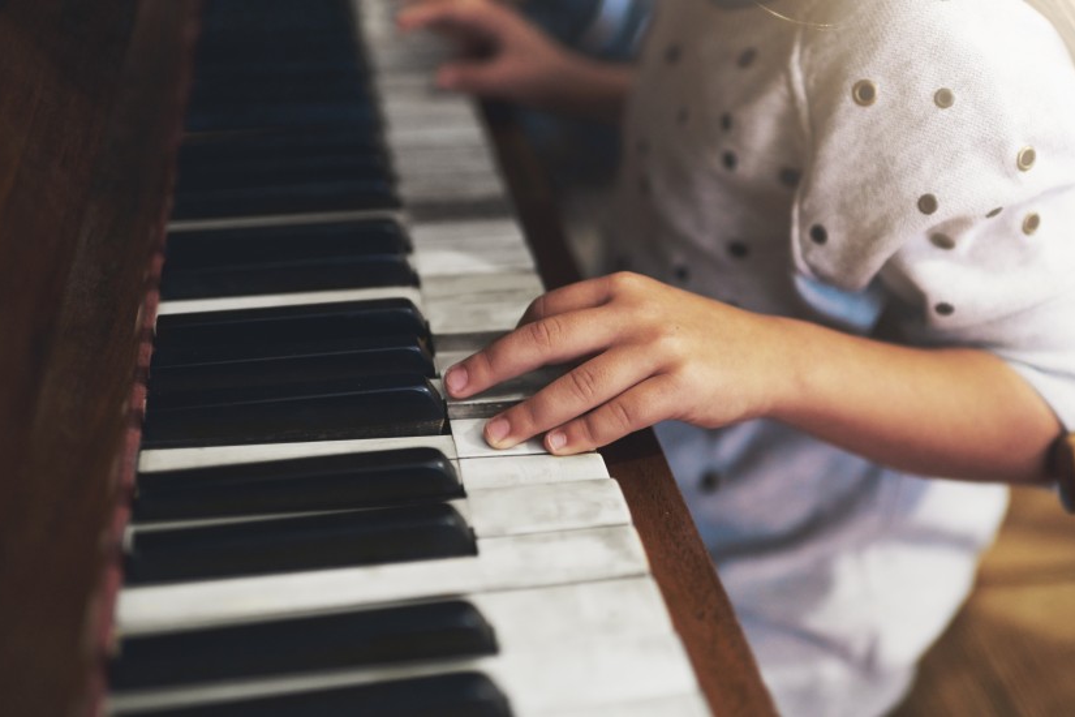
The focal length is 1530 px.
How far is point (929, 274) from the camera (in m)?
0.486
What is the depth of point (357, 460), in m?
0.430
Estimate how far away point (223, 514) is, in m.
0.411
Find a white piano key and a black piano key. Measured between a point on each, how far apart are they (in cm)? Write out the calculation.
White piano key: pixel (390, 580), depth ≈ 40.0 cm
Black piano key: pixel (304, 644), depth ≈ 38.1 cm
Gap across the image ≈ 2.3 cm
Depth gap = 40.0 - 38.1 = 1.9 cm
Straight-line distance = sqrt(gap across the image^2 + depth gap^2) = sqrt(2.3^2 + 1.9^2) = 3.0 cm
